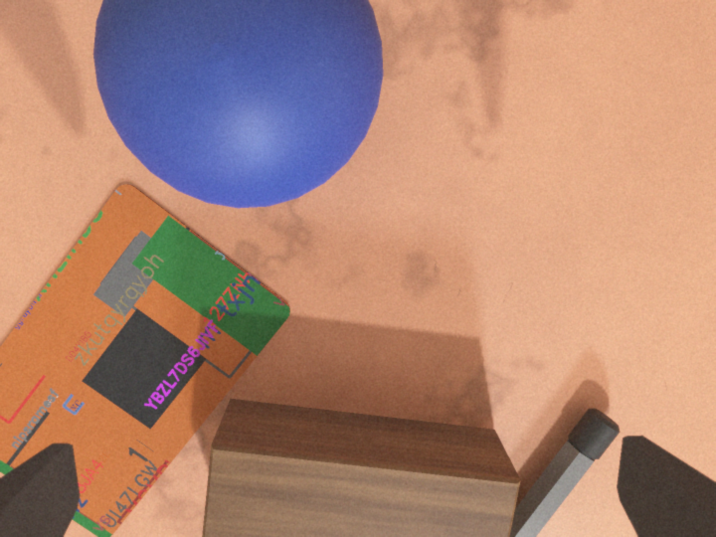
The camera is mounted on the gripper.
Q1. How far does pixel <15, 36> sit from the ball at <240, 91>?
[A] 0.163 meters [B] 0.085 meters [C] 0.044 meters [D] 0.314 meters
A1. [B] 0.085 meters

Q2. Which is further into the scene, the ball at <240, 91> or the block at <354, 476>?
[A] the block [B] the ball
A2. [A] the block

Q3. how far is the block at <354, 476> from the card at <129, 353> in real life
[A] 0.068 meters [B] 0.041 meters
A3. [A] 0.068 meters

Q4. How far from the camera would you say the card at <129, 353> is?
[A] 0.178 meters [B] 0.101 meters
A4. [A] 0.178 meters

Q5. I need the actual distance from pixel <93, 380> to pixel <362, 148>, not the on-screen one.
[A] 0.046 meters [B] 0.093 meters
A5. [B] 0.093 meters

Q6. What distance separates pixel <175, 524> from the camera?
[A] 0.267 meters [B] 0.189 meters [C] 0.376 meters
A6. [B] 0.189 meters

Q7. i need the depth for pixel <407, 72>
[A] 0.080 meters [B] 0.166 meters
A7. [B] 0.166 meters

